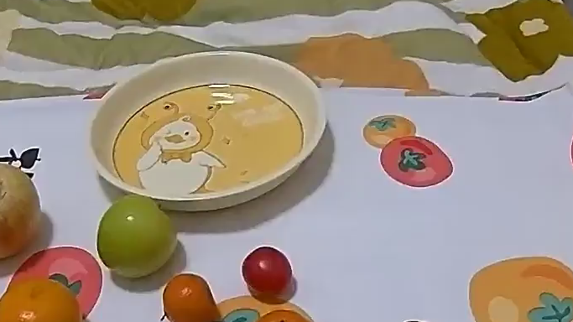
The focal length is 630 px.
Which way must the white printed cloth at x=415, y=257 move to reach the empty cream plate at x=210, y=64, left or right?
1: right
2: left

2

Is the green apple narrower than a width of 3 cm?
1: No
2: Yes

1

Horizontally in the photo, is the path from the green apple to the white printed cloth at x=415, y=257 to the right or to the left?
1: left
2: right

2

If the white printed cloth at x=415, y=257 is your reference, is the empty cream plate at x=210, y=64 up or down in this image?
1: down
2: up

2

